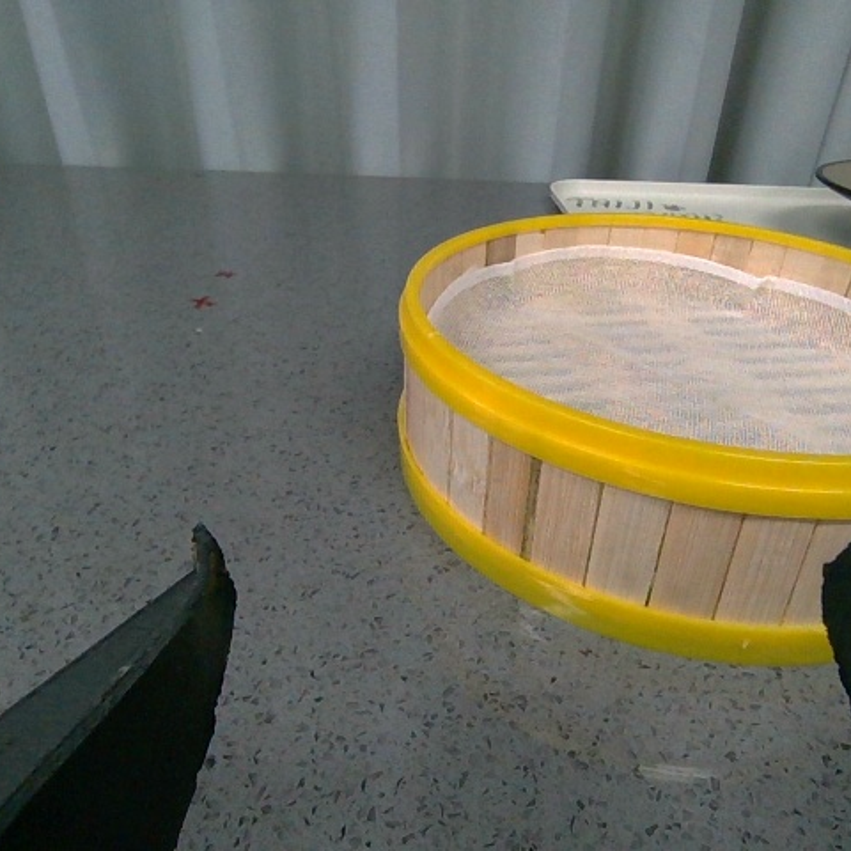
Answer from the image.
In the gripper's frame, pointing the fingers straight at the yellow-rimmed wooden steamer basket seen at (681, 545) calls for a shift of 5 centimetres right and 5 centimetres down.
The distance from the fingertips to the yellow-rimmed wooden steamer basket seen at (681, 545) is 9 centimetres.
